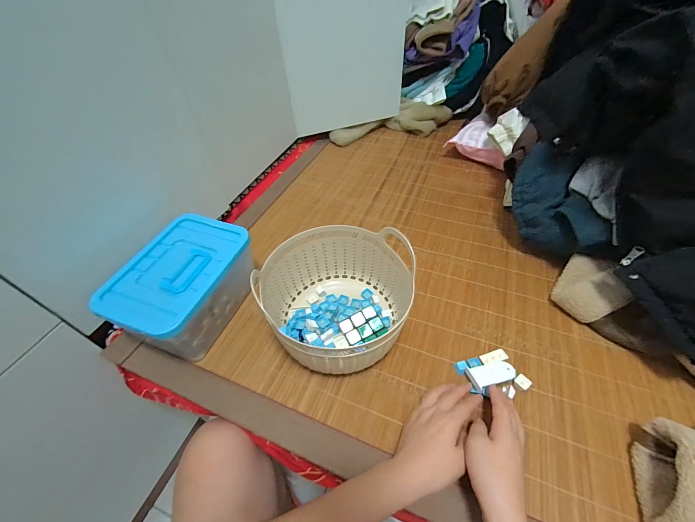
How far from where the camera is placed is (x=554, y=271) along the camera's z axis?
588 millimetres

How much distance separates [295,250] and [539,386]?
1.443 ft

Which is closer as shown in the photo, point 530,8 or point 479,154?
point 479,154

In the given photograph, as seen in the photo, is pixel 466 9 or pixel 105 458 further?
pixel 466 9

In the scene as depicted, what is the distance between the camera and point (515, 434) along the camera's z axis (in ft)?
1.164

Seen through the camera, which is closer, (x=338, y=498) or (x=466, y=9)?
(x=338, y=498)

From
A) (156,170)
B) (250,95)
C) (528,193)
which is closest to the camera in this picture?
(528,193)

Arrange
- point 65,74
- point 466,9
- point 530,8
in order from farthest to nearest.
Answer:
point 530,8 → point 466,9 → point 65,74

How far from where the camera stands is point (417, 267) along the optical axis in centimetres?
62.8

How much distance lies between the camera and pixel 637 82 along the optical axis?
400mm

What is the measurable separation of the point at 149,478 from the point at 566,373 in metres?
0.918

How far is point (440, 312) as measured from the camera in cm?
53.8

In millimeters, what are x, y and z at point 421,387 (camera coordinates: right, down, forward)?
(113, 192, 450)

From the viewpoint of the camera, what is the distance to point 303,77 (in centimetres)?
89.1

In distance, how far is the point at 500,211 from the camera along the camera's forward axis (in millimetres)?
727

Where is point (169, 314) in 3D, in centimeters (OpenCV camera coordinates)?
(-26.3, 7.9, 43.8)

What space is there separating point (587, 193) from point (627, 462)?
0.404 m

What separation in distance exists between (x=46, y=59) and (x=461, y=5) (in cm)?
100.0

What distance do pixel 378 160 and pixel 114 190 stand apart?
68.3 centimetres

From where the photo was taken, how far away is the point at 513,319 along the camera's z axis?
1.722 feet

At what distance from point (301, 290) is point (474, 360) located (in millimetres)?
329

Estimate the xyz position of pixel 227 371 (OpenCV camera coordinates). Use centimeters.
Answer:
(-20.0, 18.3, 49.1)

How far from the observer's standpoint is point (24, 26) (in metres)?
0.301
